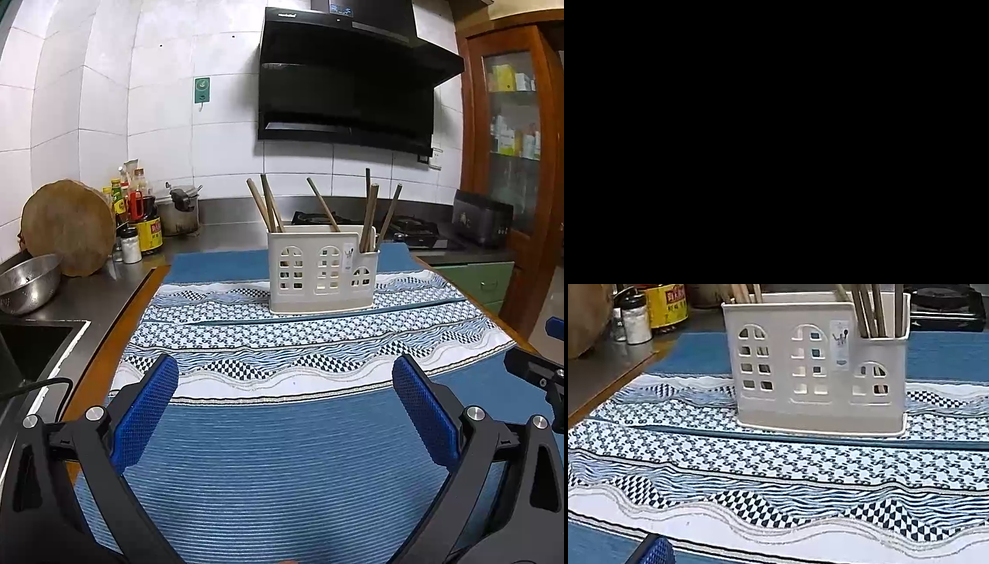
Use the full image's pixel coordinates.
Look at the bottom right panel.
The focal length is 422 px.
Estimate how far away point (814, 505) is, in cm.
36.5
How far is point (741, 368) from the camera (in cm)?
44.9
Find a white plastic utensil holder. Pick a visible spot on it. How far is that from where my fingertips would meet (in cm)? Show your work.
Where the fingertips would meet: at (842, 535), depth ~ 12.9 cm
White plastic utensil holder: at (817, 369), depth ~ 42.8 cm
Ahead = object depth - fingertip depth = 42.8 - 12.9 = 29.9 cm
Right of the fingertips ~ -2.3 cm
Down from the fingertips ~ -8.8 cm
Distance = sqrt(ahead**2 + right**2 + down**2) = sqrt(29.9**2 + (-2.3)**2 + (-8.8)**2) = 31.3 cm
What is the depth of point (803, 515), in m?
0.354
